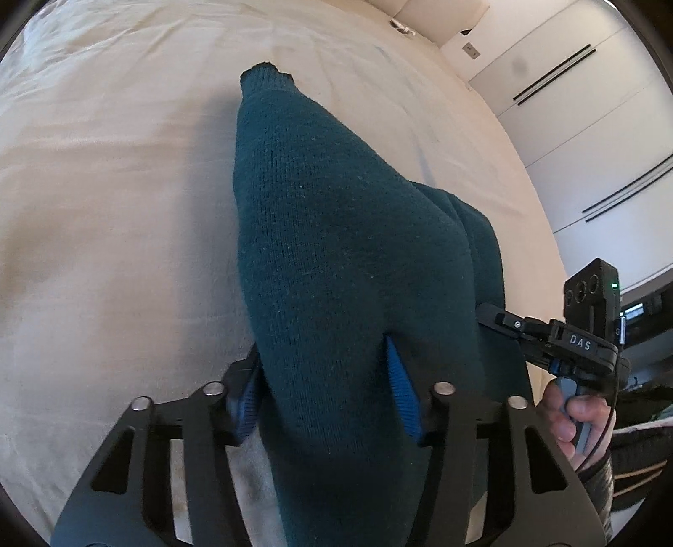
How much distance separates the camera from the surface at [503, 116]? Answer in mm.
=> Close to 1544 mm.
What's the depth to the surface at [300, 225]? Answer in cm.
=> It's roughly 11 cm from the lens.
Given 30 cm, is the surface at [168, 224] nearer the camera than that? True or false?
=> True.
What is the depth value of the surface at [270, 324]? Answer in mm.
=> It's about 95 mm away.
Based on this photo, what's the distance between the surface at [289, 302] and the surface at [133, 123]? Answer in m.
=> 0.16 m
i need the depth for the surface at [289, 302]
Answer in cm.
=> 10 cm or so.
